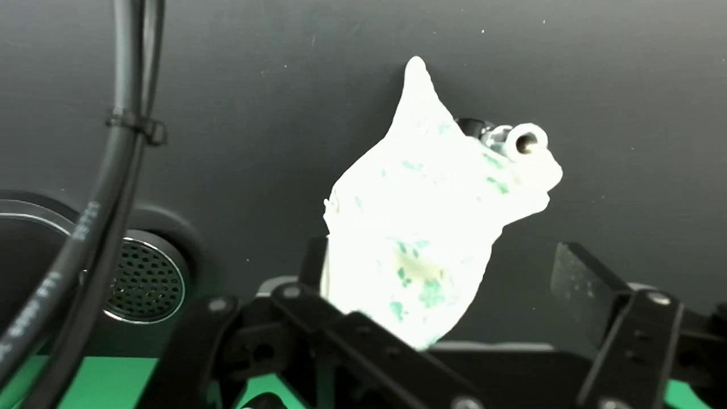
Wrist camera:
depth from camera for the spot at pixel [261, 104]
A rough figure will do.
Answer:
13 in
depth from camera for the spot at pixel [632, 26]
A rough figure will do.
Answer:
12 in
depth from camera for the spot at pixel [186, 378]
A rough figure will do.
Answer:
3 in
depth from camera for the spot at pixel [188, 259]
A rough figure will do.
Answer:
15 in
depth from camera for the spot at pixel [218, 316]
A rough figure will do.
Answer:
4 in
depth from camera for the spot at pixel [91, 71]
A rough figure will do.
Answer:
12 in
